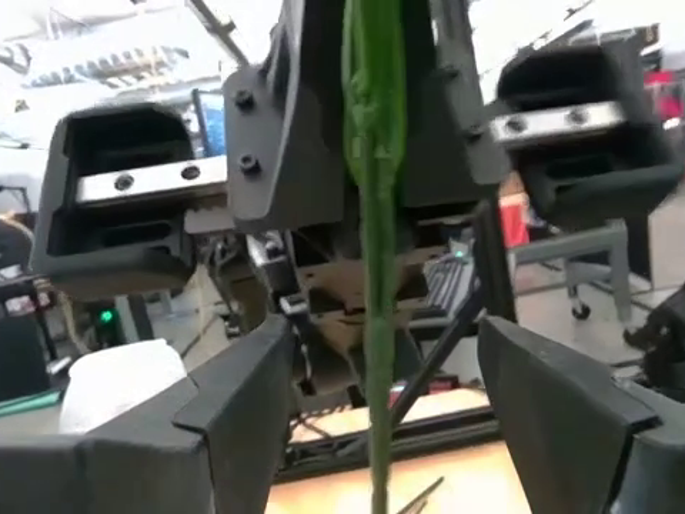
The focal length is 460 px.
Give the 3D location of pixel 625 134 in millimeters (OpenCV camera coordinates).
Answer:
(92, -39, 147)

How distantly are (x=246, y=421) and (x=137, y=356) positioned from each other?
255.3 cm

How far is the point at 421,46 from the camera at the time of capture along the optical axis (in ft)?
0.329

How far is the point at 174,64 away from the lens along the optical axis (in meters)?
4.437

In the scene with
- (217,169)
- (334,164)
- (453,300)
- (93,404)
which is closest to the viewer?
(334,164)

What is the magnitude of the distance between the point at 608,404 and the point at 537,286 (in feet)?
12.214

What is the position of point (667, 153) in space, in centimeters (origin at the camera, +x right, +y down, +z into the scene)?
(9.9, -3.1, 13.8)

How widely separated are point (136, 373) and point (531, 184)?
246.5cm

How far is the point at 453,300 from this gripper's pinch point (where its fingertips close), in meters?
1.023

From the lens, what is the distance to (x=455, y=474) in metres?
0.621

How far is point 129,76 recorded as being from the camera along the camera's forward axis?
4475 millimetres

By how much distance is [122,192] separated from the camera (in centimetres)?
14.0

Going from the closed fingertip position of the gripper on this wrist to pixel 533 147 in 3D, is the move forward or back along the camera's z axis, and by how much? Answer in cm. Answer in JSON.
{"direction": "forward", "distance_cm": 4.5}

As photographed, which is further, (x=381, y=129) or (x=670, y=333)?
(x=670, y=333)

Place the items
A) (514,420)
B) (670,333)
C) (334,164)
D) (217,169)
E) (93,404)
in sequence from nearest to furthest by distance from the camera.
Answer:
(514,420), (334,164), (217,169), (670,333), (93,404)

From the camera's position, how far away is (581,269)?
2981 millimetres

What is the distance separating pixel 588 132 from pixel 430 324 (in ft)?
3.014

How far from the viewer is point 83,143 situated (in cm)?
15.2

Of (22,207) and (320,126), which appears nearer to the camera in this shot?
(320,126)

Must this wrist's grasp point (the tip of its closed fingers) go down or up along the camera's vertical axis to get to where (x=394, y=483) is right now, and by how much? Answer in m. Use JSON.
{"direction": "down", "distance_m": 0.291}

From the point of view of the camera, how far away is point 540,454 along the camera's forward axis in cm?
8.1

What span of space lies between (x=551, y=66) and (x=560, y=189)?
4.5cm

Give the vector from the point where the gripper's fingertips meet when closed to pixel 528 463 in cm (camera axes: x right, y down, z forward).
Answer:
(2.3, 1.9, -2.4)

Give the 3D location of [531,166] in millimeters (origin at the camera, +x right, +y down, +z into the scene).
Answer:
(64, -31, 156)

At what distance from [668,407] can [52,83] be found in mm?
5673

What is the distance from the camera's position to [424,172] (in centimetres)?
11.7

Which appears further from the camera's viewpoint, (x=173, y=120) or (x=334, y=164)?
(x=173, y=120)
